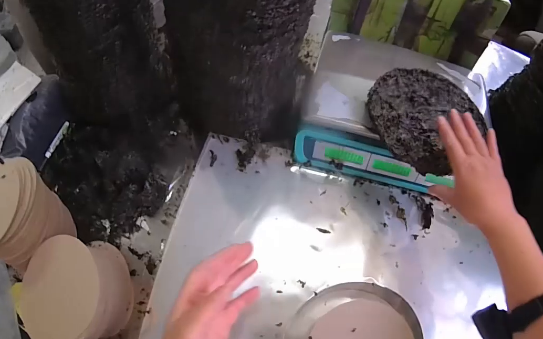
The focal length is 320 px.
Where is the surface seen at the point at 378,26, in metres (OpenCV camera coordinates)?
(0.220, -0.314, 0.620)

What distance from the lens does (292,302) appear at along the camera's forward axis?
409 millimetres

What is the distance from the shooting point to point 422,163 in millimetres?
401

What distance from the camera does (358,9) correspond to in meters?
0.601

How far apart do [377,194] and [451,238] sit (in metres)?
0.147

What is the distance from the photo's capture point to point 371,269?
17.40 inches

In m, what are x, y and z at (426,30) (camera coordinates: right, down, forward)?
(0.313, -0.301, 0.576)

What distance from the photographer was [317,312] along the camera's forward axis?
364 mm

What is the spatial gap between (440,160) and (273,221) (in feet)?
0.859

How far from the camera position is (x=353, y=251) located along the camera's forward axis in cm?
46.3

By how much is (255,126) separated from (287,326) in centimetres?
32.3

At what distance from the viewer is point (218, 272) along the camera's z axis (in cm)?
29.8

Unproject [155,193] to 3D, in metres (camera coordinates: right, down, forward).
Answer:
(-0.197, 0.037, 0.519)

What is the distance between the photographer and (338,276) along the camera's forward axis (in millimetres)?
431

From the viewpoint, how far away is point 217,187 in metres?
0.515

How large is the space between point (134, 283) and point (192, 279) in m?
0.246

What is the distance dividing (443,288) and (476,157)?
216 mm

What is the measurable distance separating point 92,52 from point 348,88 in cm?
42.0
